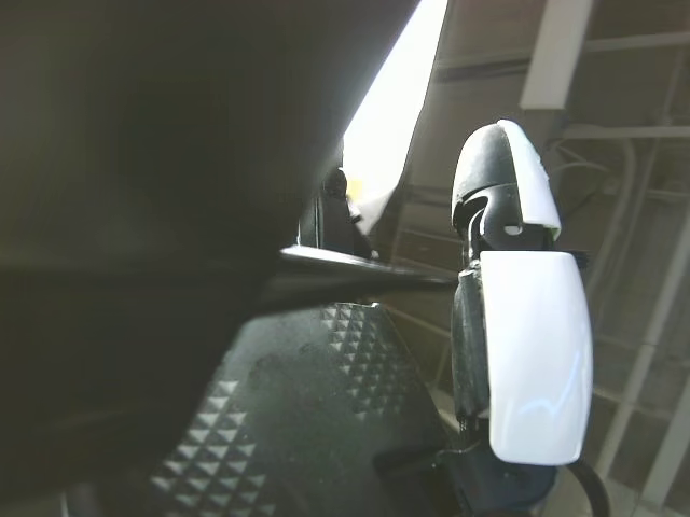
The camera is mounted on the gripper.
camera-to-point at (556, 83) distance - 1.69 metres
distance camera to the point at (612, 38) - 1.62 metres
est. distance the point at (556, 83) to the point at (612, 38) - 0.32 metres
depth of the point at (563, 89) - 1.67 metres
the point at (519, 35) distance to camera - 1.76 metres
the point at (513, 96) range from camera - 1.82 metres
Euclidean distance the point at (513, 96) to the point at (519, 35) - 0.29 metres
